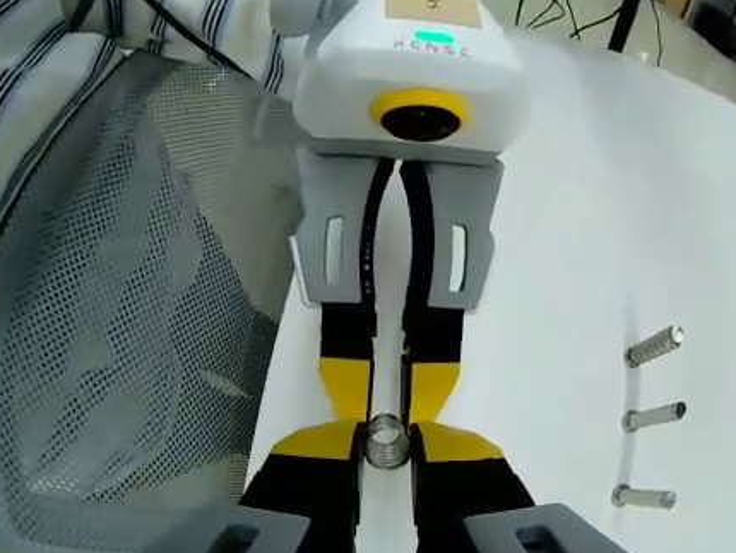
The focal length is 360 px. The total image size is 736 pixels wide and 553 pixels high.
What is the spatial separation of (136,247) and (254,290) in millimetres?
109

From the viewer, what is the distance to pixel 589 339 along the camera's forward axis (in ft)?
0.747

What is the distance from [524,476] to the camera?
0.632ft

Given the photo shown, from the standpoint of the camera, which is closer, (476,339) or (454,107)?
(454,107)

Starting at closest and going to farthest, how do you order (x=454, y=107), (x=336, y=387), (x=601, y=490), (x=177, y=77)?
(x=454, y=107) < (x=336, y=387) < (x=601, y=490) < (x=177, y=77)

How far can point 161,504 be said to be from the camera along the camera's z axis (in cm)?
17.1

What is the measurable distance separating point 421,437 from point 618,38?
0.821m

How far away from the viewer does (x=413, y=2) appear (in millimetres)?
73

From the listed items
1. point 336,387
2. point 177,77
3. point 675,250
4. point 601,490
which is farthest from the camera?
point 675,250

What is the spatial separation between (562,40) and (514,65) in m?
0.542

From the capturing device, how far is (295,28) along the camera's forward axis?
91 mm

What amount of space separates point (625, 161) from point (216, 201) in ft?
1.305

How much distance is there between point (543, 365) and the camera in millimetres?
224

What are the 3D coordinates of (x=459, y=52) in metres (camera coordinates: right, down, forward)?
(0.021, -0.053, 0.072)

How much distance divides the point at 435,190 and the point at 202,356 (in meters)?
0.196

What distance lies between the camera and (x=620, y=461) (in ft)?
0.608

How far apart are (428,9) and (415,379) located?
0.131 m

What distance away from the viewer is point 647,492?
14.4 cm

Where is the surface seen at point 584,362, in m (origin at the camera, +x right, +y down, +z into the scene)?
(0.154, 0.062, 0.221)

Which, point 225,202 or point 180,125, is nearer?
point 180,125

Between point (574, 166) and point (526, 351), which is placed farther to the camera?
point (574, 166)

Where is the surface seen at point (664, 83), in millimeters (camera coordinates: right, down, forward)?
(486, -316, 380)

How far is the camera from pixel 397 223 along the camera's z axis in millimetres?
282
